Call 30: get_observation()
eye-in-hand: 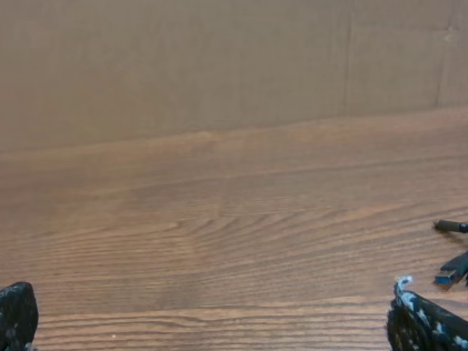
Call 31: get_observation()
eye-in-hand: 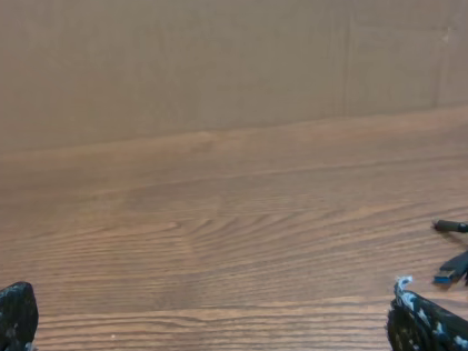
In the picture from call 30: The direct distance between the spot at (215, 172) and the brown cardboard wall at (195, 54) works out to 8.0 inches.
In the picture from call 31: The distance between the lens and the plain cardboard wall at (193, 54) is 22.3 inches.
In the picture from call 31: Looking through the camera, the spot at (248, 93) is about 23.6 inches away.
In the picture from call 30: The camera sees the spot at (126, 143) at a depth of 24.5 inches.
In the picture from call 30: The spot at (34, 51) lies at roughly 22.3 inches from the camera.
